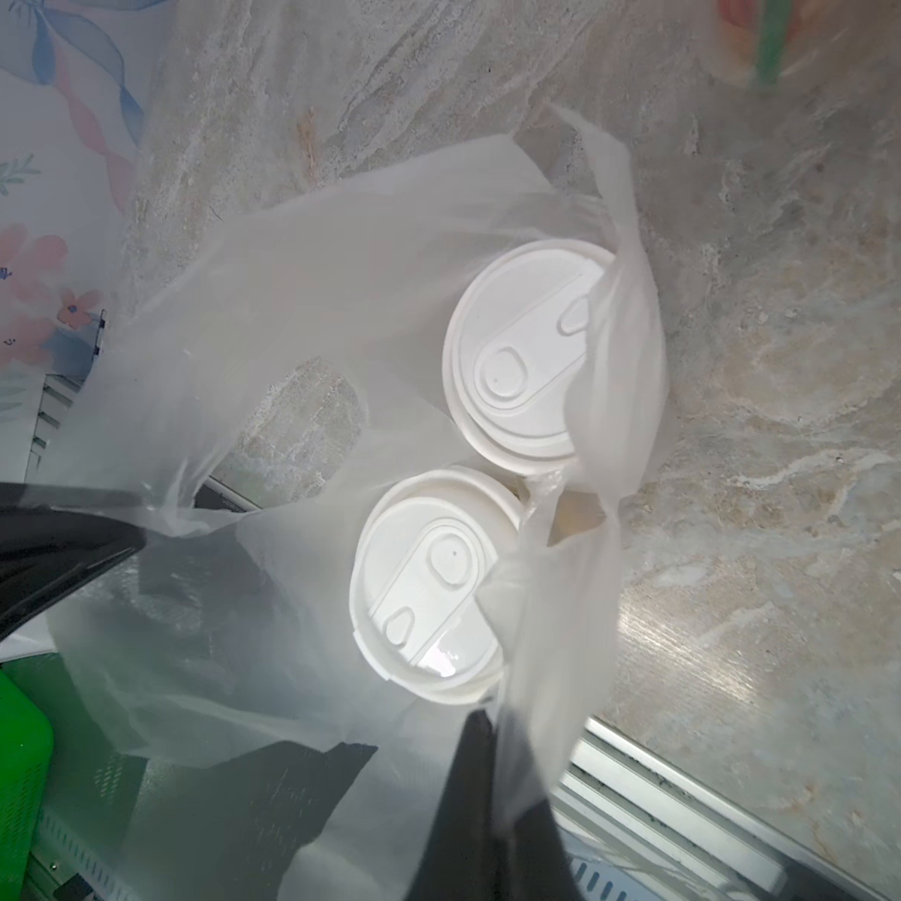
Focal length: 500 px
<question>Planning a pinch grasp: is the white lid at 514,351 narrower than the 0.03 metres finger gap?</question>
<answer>No.</answer>
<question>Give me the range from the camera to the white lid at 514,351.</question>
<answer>The white lid at 514,351 sits about 197 millimetres away.</answer>
